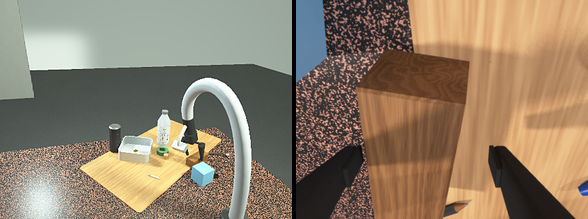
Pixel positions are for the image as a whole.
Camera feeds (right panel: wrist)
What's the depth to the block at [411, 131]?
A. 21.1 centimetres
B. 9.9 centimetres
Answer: B
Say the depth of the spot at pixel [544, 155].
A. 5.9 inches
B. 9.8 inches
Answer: A
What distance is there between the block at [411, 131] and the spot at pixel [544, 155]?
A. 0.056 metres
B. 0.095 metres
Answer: B
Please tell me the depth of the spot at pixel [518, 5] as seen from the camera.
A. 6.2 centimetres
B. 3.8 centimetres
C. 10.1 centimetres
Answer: C
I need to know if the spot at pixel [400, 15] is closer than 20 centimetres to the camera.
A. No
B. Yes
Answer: B
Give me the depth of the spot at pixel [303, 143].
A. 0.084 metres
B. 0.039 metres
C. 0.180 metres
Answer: C
